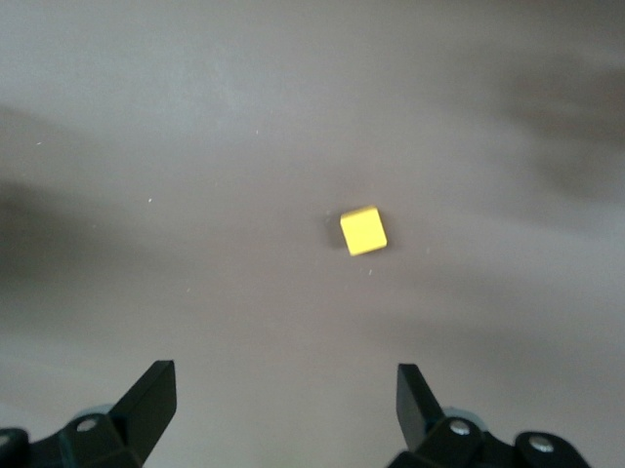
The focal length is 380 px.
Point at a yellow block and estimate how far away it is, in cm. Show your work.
Location: (361, 224)
Edges: (357, 210), (369, 251)
Apparent size = sqrt((369 - 357)^2 + (251 - 210)^2) = 43 px
True size ≈ 5.7 cm
Distance = focal length * true size / apparent size = 380 * 5.7 / 43 = 50.4 cm
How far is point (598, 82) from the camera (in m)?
0.472
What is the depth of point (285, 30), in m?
0.498
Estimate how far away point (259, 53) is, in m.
0.507
